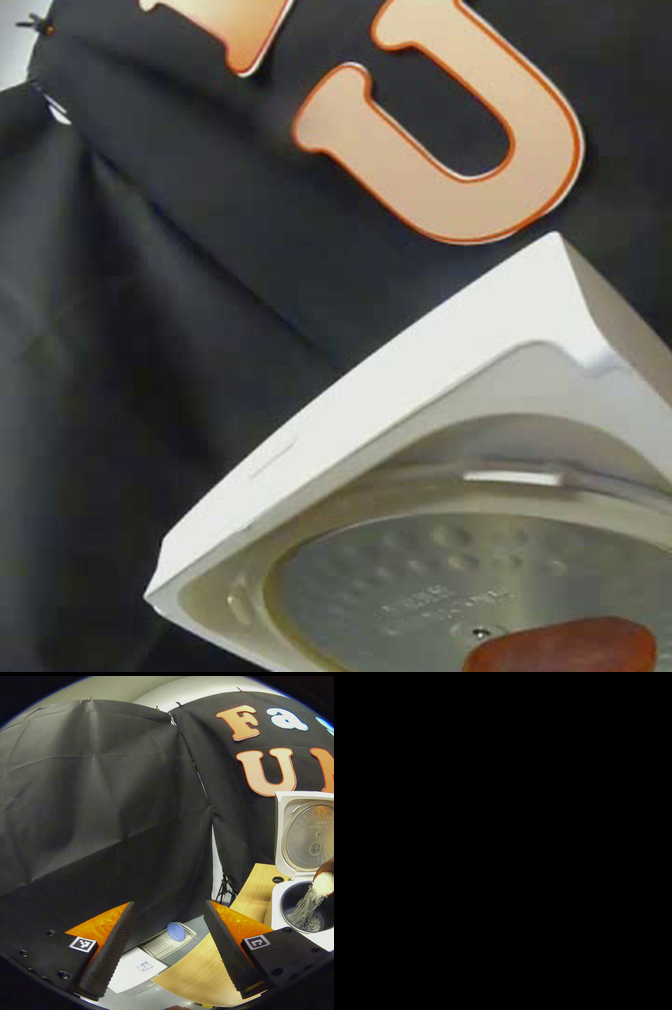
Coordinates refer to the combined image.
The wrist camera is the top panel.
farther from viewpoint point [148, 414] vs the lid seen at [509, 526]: point [148, 414]
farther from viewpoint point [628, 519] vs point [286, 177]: point [286, 177]
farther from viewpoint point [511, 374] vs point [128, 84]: point [128, 84]
